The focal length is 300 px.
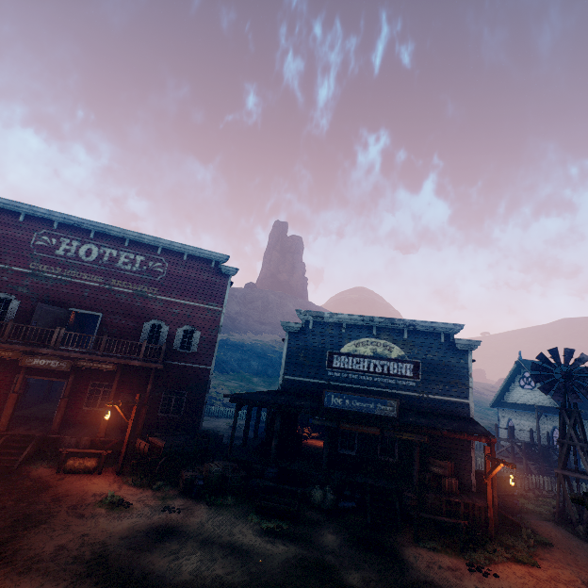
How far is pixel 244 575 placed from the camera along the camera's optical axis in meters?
7.66

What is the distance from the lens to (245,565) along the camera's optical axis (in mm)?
8045

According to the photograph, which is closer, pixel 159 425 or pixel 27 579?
pixel 27 579

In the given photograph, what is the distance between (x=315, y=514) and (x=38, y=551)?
28.3ft

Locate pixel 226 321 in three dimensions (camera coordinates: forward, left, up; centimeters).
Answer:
(7375, 1644, -696)

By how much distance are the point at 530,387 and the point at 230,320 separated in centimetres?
5931

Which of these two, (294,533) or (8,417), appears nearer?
(294,533)

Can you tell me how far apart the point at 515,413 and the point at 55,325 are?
42.6m

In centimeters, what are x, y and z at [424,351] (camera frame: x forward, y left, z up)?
(1629, -708, -318)

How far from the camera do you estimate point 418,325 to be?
652 inches

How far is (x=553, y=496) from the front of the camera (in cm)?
1820

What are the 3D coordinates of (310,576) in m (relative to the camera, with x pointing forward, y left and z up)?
(7.98, -0.44, -7.55)

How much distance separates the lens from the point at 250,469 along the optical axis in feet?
46.7

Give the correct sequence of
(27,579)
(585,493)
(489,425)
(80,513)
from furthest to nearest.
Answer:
(489,425) → (80,513) → (27,579) → (585,493)

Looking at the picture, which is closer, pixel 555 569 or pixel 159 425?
pixel 555 569

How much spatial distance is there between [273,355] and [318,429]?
124ft

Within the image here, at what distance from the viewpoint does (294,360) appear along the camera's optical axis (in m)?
17.3

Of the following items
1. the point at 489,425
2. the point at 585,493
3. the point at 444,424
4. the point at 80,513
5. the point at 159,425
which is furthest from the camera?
the point at 489,425

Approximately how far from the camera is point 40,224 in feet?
60.4

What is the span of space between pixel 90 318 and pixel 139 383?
11442 mm

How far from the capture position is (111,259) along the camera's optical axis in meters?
19.4

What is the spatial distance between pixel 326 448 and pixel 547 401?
27.8 metres

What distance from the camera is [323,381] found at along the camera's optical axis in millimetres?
16672
